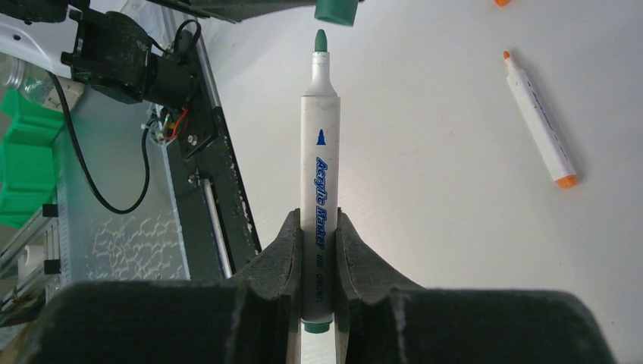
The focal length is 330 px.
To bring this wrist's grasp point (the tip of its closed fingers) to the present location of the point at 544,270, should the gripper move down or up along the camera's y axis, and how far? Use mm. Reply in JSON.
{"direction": "down", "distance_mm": 44}

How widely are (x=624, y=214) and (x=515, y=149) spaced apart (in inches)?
2.97

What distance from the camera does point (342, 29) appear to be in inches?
13.57

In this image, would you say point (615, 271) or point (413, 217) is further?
point (413, 217)

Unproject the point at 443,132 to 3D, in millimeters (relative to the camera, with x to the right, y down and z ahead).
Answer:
(100, -42, 273)

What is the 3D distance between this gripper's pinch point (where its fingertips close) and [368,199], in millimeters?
160

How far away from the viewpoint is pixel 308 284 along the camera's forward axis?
0.369 ft

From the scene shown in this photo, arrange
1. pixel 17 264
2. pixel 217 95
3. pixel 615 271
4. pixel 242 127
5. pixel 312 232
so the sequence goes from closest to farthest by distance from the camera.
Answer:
pixel 312 232 → pixel 615 271 → pixel 242 127 → pixel 217 95 → pixel 17 264

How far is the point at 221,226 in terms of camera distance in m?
0.405

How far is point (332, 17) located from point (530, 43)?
0.728 ft

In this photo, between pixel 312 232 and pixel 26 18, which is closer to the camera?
pixel 312 232

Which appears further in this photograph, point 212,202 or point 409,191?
point 212,202

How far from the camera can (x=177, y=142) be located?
472mm

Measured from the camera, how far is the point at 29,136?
0.689 meters

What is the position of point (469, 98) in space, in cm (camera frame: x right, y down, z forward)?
(11.9, -6.8, 26.5)

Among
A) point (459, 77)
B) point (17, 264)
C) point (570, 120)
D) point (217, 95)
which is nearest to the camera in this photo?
point (570, 120)

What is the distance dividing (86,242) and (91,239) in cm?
1.8

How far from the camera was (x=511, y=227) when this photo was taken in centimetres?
23.7

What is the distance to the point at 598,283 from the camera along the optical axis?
0.207 metres

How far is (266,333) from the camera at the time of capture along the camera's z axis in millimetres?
52

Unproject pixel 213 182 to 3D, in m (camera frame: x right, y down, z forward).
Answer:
(-0.144, 0.000, 0.424)

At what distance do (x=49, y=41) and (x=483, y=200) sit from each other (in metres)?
0.432

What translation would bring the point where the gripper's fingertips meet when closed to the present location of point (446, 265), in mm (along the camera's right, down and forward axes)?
(99, 49, 109)

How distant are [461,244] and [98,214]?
1.989 ft

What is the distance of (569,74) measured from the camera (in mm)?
230

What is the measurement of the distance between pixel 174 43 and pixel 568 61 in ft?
1.621

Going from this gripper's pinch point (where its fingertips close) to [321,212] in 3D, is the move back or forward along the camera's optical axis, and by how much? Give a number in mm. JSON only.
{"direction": "back", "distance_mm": 39}
